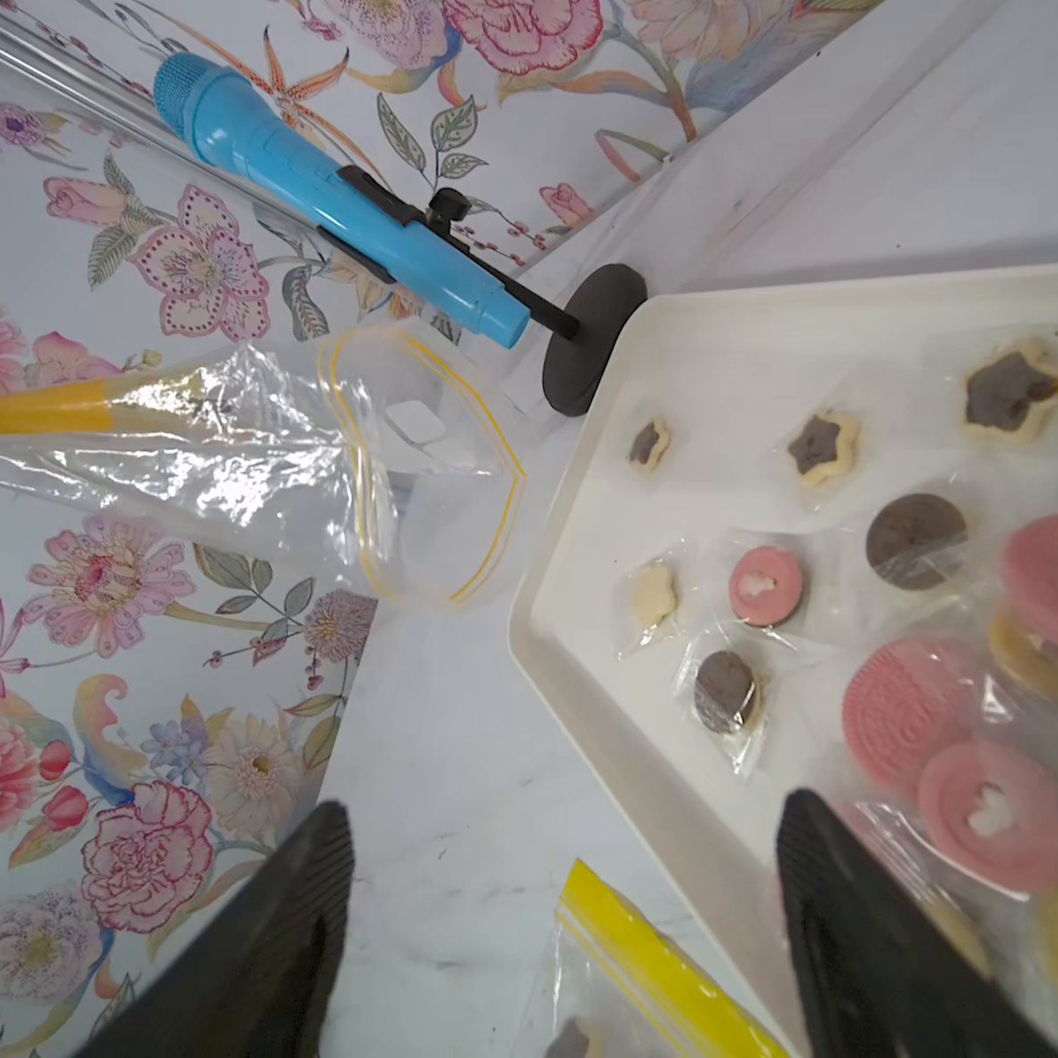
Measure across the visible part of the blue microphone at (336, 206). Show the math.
Actual span ~ 23.5 cm
Edges: (159, 70), (514, 343)
Span in the image = sqrt((514 - 159)**2 + (343 - 70)**2) = 448 px
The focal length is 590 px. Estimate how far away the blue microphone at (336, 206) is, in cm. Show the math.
Depth = focal length * actual span / span in the image = 590 * 23.5 / 448 = 30.9 cm
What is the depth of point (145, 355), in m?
0.670
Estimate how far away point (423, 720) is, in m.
0.517
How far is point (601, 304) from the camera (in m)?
0.427
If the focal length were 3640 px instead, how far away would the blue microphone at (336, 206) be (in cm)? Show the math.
Depth = focal length * actual span / span in the image = 3640 * 23.5 / 448 = 190.9 cm
